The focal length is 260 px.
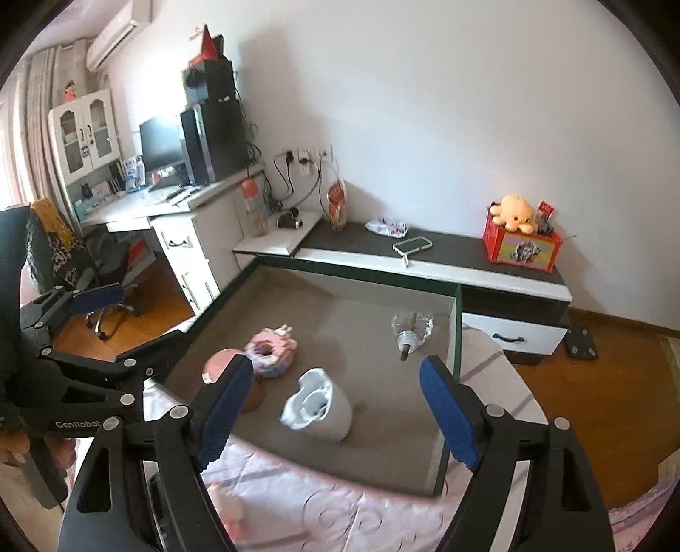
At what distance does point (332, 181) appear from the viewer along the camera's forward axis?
3.796 ft

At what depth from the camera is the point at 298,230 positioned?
114.1 cm

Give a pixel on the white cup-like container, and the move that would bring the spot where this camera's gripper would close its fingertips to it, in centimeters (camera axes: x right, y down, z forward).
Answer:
(319, 405), offset (-1.4, 5.9, 7.5)

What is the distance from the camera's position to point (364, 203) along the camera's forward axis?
3.867 ft

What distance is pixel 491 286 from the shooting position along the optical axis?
2.688ft

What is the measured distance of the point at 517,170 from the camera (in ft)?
2.723

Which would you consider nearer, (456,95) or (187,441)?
(187,441)

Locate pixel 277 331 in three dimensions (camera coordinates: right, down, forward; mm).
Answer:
(-63, 46, 286)

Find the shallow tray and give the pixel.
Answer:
(450, 353)

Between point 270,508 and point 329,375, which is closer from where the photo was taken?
point 270,508

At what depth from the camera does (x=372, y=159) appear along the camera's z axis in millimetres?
1035

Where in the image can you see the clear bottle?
(411, 328)

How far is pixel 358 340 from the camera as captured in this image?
0.302 m

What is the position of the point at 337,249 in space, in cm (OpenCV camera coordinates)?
(1.1, -17.2, 106.7)

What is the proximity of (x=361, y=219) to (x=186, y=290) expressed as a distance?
93.4 cm

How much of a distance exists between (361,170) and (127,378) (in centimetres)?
116.8

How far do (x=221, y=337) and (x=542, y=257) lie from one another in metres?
1.144

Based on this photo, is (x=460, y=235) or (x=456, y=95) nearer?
(x=456, y=95)

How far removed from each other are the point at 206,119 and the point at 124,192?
4.456 ft

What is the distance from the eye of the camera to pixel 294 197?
1251 mm
